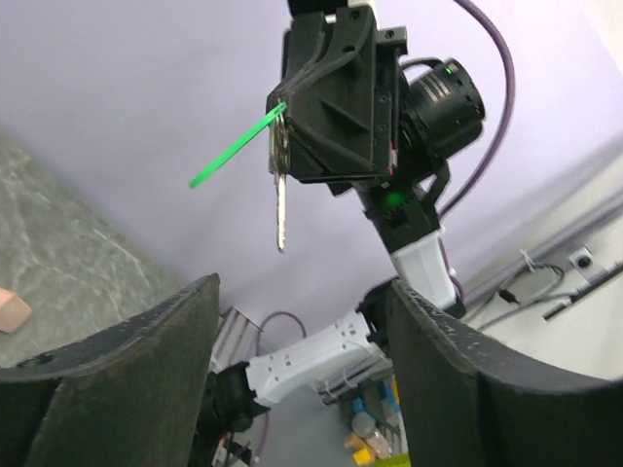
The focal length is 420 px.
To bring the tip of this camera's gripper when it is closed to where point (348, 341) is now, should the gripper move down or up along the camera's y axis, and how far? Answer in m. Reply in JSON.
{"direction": "down", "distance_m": 0.133}

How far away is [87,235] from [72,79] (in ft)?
0.94

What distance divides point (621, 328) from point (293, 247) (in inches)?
33.94

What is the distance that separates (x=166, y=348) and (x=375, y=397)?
3.323ft

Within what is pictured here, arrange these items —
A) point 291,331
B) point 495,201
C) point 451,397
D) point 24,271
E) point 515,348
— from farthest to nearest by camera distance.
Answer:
point 515,348 → point 291,331 → point 495,201 → point 24,271 → point 451,397

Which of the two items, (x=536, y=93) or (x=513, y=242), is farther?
(x=513, y=242)

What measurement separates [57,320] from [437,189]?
581mm

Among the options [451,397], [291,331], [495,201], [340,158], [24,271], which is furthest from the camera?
[291,331]

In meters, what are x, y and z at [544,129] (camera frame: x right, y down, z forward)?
(0.435, -0.193, 0.770)

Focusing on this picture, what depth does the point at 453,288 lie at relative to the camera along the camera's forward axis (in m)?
0.51

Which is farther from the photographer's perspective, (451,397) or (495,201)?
(495,201)

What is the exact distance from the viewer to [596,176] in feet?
2.66

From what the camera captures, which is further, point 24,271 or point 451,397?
point 24,271

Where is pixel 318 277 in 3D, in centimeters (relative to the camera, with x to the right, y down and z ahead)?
(1.6, 9.3, 88.6)

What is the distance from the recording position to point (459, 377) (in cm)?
7.0

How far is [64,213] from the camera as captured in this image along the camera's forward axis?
2.532ft

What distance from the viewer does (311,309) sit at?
925mm

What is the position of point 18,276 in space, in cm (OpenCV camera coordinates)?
(-43.7, 6.5, 63.0)

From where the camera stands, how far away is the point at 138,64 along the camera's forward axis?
0.74m

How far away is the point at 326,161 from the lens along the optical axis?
0.23m

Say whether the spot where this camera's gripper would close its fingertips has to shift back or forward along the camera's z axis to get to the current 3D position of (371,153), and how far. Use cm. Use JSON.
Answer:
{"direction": "forward", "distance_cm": 8.6}

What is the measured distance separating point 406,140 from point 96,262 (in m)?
0.64

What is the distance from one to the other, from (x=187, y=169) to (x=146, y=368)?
0.77 meters

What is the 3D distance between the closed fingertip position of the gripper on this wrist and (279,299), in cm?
78.6

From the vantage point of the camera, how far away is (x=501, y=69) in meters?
0.72

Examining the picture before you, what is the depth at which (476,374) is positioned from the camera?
68mm

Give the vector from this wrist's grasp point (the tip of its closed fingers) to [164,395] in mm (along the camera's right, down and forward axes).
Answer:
(-30, 18, -54)
